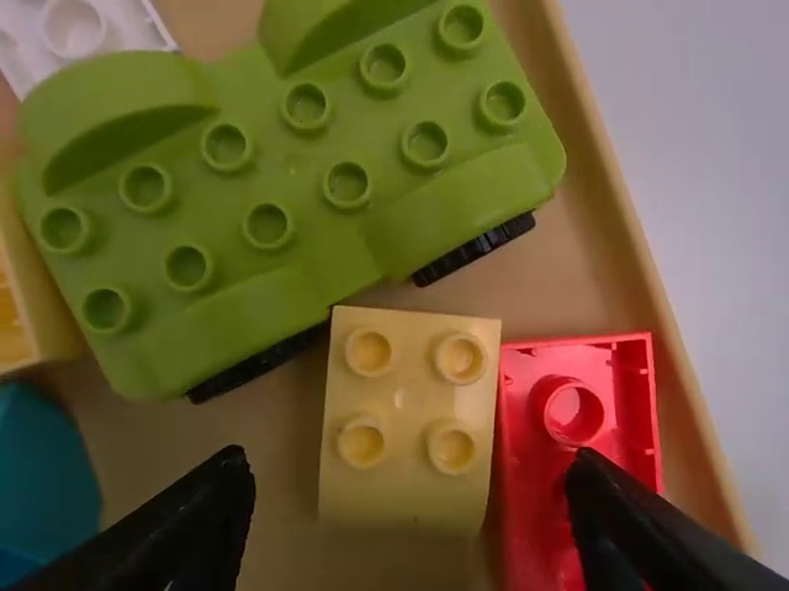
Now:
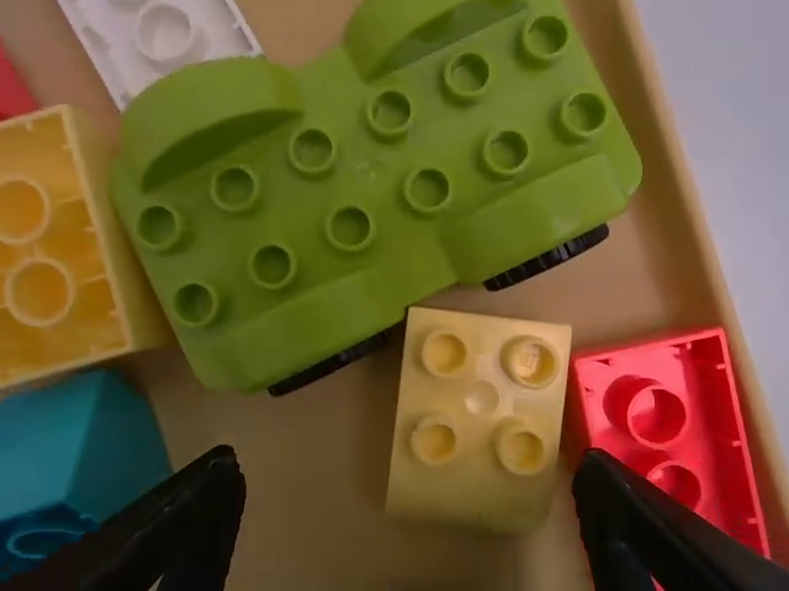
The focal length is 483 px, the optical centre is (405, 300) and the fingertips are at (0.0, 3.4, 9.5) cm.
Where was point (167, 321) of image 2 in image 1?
[79, 330]
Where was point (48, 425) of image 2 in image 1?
out of view
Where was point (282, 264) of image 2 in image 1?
[199, 265]
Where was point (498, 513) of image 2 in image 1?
[434, 513]
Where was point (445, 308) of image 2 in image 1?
[370, 305]
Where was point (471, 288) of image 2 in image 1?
[398, 285]
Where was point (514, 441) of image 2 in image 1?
[445, 440]
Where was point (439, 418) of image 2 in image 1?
[366, 419]
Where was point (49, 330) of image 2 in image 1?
out of view
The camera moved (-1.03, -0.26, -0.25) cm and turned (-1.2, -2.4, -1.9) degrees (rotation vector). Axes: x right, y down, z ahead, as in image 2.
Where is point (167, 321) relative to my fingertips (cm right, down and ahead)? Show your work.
Match in image 1: (79, 330)
Lens distortion: small
With the camera's turn undone = (79, 330) rotated by (1.2, 2.4, 1.9) degrees = (107, 309)
Parallax in x = 107 - 167 = -60 px
Pixels from centre = 107 - 405 = -298 px
Depth = (focal length * move right - pixels from centre * move ahead) / parallax = (483 * (-1.03) - (-298) * (-0.25)) / (-60) = (-497.49 - 74.5) / (-60) = -571.99 / (-60) = 9.5 cm
Right of the camera = (x - centre x) * depth / focal length = (167 - 405) * 9.5 / 483 = -4.7 cm
Down from the camera = (y - centre y) * depth / focal length = (321 - 300) * 9.5 / 483 = 0.4 cm
Offset = (right, down, depth) - fingertips = (-4.7, 0.4, 9.5) - (0.0, 3.4, 9.5) = (-4.7, -3.0, 0.0) cm
Would the fingertips close on that exact spot? no
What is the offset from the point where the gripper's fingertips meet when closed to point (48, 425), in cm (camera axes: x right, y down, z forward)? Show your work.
Match in image 1: out of view, so can't triangulate
Estimated depth ~ 9.3 cm
Right of the camera = (x - centre x) * depth / focal length = (48 - 405) * 9.3 / 483 = -6.9 cm
Down from the camera = (y - centre y) * depth / focal length = (425 - 300) * 9.3 / 483 = 2.4 cm
Offset = (right, down, depth) - fingertips = (-6.9, 2.4, 9.3) - (0.0, 3.4, 9.5) = (-6.9, -1.0, -0.2) cm
Would the fingertips close on that exact spot? no
